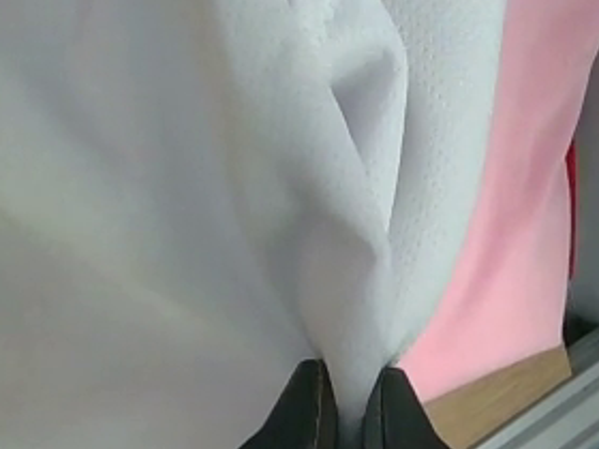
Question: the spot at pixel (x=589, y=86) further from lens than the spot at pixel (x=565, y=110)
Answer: yes

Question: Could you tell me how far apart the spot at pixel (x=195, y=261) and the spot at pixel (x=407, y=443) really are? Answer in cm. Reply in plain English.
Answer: Straight-line distance, the spot at pixel (x=195, y=261) to the spot at pixel (x=407, y=443): 7.9 centimetres.

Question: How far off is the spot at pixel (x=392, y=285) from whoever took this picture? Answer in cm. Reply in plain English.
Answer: The camera sees the spot at pixel (x=392, y=285) at a depth of 13.7 centimetres.

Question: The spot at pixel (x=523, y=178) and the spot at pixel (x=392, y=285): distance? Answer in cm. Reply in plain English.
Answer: The 3D distance between the spot at pixel (x=523, y=178) and the spot at pixel (x=392, y=285) comes to 23.8 centimetres.

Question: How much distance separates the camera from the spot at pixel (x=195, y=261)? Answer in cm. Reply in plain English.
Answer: The spot at pixel (x=195, y=261) has a depth from the camera of 16.7 centimetres.

